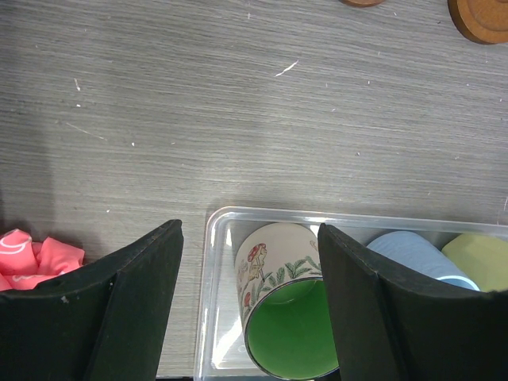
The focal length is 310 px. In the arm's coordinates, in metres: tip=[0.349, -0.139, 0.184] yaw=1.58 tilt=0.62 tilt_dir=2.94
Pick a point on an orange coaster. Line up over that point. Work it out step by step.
Orange coaster: pixel (480, 20)
Spot straight below the gripper: (225, 163)
Error right in the image: about 0.238 m
Error up in the image: about 0.137 m
Image right, in the arm's axes = (cos(yaw), sin(yaw)) = (cos(1.58), sin(1.58)) = (-0.009, 1.000)
Image up, in the arm's axes = (-sin(yaw), cos(yaw)) = (-1.000, -0.009)
Move = error right * image right + error up * image up = 0.238 * (-0.009, 1.000) + 0.137 * (-1.000, -0.009) = (-0.139, 0.237) m
Target = tip + move = (0.349, -0.139) + (-0.139, 0.237) = (0.210, 0.098) m
Distance to move = sqrt((-0.139)^2 + 0.237^2) = 0.275 m
Lined up to begin with (within 0.02 m)? 0.275 >= 0.02, so no
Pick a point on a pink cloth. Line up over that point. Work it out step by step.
Pink cloth: pixel (28, 262)
Spot straight below the gripper: (225, 163)
Error right in the image: about -0.185 m
Error up in the image: about -0.087 m
Image right, in the arm's axes = (cos(yaw), sin(yaw)) = (cos(1.58), sin(1.58)) = (-0.009, 1.000)
Image up, in the arm's axes = (-sin(yaw), cos(yaw)) = (-1.000, -0.009)
Move = error right * image right + error up * image up = -0.185 * (-0.009, 1.000) + (-0.087) * (-1.000, -0.009) = (0.089, -0.184) m
Target = tip + move = (0.349, -0.139) + (0.089, -0.184) = (0.438, -0.323) m
Distance to move = sqrt(0.089^2 + (-0.184)^2) = 0.204 m
Lined up to begin with (within 0.02 m)? 0.204 >= 0.02, so no
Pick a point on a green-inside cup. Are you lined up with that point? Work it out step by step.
Green-inside cup: pixel (288, 332)
Spot straight below the gripper: (225, 163)
Error right in the image: about 0.056 m
Error up in the image: about -0.156 m
Image right, in the arm's axes = (cos(yaw), sin(yaw)) = (cos(1.58), sin(1.58)) = (-0.009, 1.000)
Image up, in the arm's axes = (-sin(yaw), cos(yaw)) = (-1.000, -0.009)
Move = error right * image right + error up * image up = 0.056 * (-0.009, 1.000) + (-0.156) * (-1.000, -0.009) = (0.155, 0.057) m
Target = tip + move = (0.349, -0.139) + (0.155, 0.057) = (0.504, -0.082) m
Distance to move = sqrt(0.155^2 + 0.057^2) = 0.165 m
Lined up (within 0.02 m)? 0.165 >= 0.02, so no
